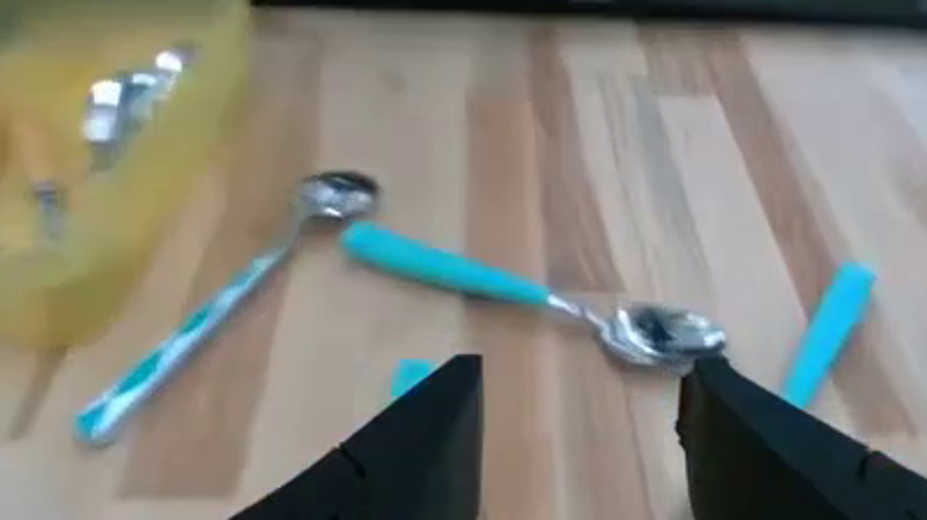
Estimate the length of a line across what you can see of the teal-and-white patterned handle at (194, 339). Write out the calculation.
Actual size ≈ 10.5 cm
Edges: (82, 438), (262, 280)
Size in the image = sqrt((262 - 82)^2 + (438 - 280)^2) = 240 px
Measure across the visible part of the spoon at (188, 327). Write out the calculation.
Actual size ≈ 19.4 cm
Edges: (74, 429), (359, 175)
Size in the image = sqrt((359 - 74)^2 + (429 - 175)^2) = 382 px
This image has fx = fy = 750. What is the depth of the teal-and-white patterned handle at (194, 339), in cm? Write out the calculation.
Depth = focal length * actual size / size in the image = 750 * 10.5 / 240 = 32.8 cm
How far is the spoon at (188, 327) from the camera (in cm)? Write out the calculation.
Depth = focal length * actual size / size in the image = 750 * 19.4 / 382 = 38.1 cm
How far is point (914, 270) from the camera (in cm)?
40.8
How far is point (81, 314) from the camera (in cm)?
32.9
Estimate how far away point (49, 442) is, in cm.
30.4
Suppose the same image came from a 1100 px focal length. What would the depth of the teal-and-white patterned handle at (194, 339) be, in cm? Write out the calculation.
Depth = focal length * actual size / size in the image = 1100 * 10.5 / 240 = 48.1 cm
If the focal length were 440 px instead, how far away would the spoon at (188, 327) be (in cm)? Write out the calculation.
Depth = focal length * actual size / size in the image = 440 * 19.4 / 382 = 22.3 cm
